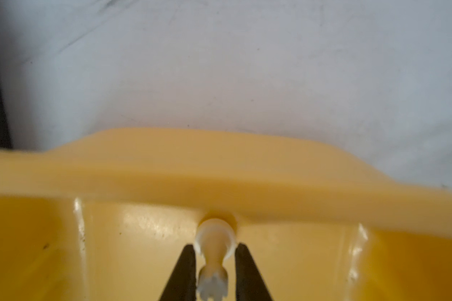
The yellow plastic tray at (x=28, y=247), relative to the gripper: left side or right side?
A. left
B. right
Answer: A
